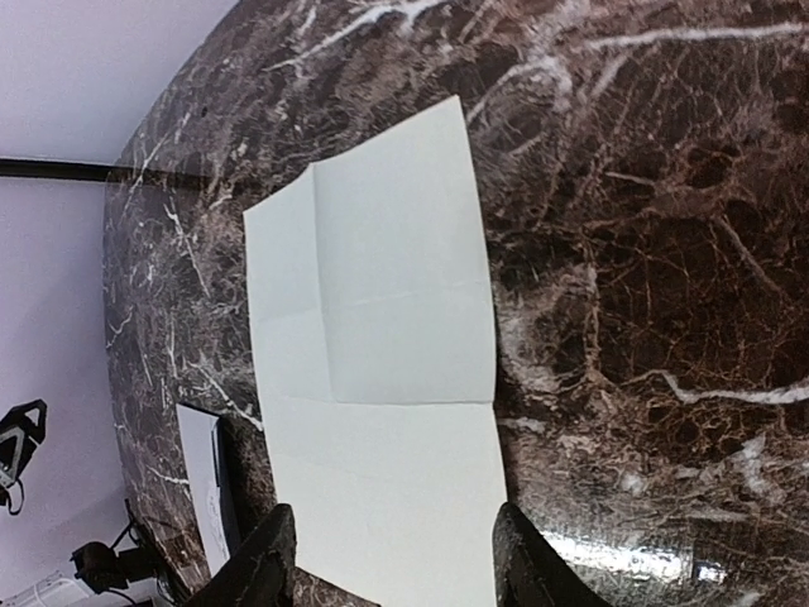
Operator: What advance is still needed to bring the fingertips level with the sheet at [369, 290]?
Robot: approx. 12.9 cm
Operator: How do I reposition the tool tip sideways and up or down so it's aimed at the sheet at [369, 290]?
Robot: left 1.2 cm, then up 0.4 cm
